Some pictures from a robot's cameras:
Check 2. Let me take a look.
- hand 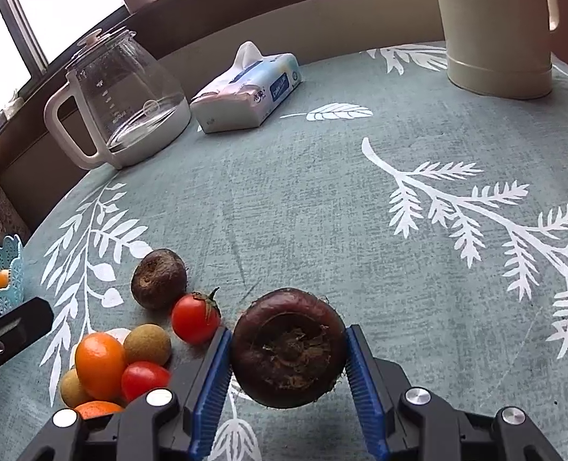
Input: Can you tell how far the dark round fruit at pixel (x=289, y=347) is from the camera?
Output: About 10.4 cm
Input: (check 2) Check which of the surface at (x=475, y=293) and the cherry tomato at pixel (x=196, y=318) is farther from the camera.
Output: The cherry tomato at pixel (x=196, y=318)
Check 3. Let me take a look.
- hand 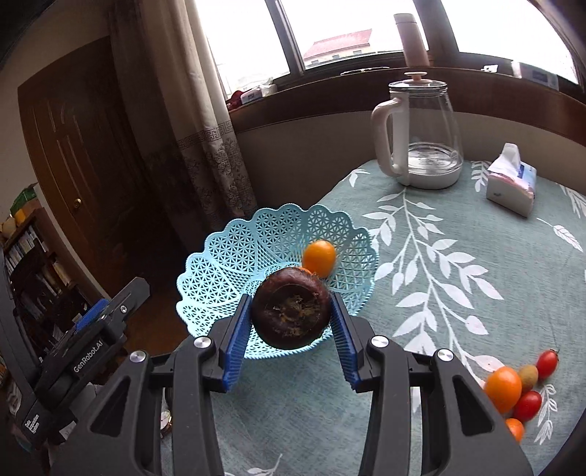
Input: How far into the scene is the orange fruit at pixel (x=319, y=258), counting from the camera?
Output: About 24.6 cm
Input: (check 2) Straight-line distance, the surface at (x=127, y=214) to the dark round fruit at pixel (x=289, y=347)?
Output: About 27.8 cm
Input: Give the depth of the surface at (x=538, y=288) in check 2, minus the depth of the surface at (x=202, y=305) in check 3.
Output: -11.1 cm
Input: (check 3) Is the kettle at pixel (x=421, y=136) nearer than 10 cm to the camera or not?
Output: Nope
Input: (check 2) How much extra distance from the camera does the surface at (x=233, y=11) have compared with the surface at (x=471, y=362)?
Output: About 37.5 cm
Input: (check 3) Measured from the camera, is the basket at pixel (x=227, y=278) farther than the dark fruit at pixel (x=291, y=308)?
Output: Yep
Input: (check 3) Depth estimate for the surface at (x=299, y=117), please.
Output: About 68.4 cm
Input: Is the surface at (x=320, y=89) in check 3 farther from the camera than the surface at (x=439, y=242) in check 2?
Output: Yep
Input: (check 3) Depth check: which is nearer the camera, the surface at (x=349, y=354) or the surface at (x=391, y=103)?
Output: The surface at (x=349, y=354)
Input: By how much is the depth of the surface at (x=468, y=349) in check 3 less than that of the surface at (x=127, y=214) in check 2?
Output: 17.7 cm
